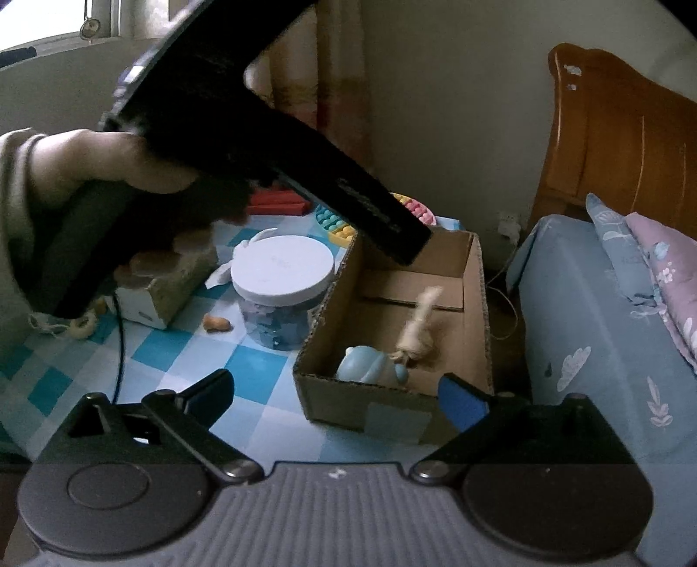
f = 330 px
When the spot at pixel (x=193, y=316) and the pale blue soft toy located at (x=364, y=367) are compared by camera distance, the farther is the spot at pixel (x=193, y=316).
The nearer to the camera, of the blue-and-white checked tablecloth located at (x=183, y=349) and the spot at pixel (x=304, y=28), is the blue-and-white checked tablecloth located at (x=183, y=349).
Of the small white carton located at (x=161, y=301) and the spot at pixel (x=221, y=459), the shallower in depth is the spot at pixel (x=221, y=459).
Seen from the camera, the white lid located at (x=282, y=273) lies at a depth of 27.9 centimeters.
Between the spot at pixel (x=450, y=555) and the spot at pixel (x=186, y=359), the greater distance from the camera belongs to the spot at pixel (x=186, y=359).
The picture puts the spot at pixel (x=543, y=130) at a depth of 83.3 centimeters.
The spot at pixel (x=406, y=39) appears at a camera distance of 79.8 centimeters.
